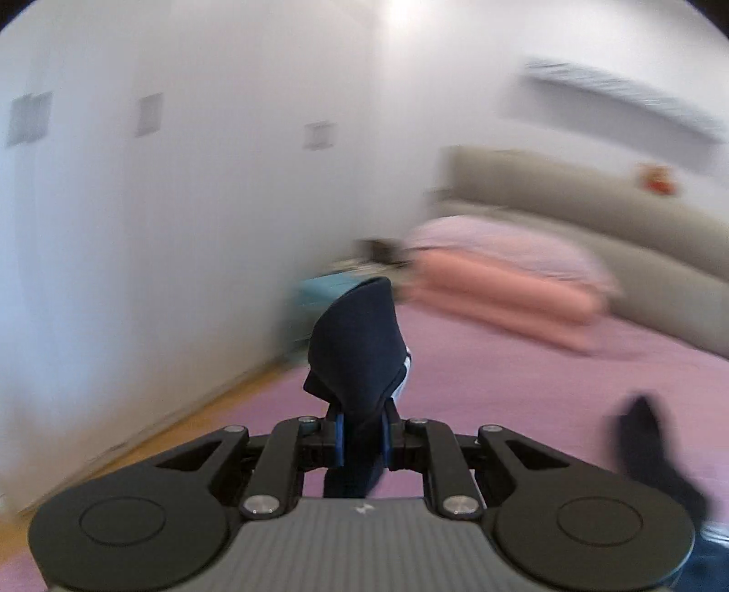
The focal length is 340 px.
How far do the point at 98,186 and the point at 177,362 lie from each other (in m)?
0.69

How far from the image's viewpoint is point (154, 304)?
38.16 inches

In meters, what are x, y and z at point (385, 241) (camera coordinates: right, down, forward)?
(0.135, -0.430, 1.784)

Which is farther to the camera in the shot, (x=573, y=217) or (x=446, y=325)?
(x=573, y=217)

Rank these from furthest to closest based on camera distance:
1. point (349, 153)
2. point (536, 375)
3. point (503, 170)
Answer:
1. point (349, 153)
2. point (503, 170)
3. point (536, 375)

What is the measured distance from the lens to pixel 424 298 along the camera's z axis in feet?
3.44

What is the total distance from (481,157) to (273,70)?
3.186ft

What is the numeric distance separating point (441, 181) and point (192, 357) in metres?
1.33

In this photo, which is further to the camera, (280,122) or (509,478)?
(280,122)

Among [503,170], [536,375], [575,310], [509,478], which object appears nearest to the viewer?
[509,478]

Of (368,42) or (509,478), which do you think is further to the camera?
(368,42)

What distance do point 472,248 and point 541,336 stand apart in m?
0.34

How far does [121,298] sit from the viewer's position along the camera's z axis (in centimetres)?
84.5

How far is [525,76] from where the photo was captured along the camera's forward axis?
123.5 centimetres

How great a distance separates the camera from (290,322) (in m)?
1.55

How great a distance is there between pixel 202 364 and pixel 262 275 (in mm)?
445

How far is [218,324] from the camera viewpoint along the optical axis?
1.25m

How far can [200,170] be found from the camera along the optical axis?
953 mm

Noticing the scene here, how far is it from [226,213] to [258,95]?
0.47m

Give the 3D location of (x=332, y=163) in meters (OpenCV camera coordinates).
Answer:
(-0.133, -0.776, 1.533)

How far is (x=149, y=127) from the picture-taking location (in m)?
0.72

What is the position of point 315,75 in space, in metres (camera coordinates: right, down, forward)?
(-0.195, -1.081, 1.193)

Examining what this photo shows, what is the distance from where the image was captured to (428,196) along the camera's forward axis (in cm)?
165.3
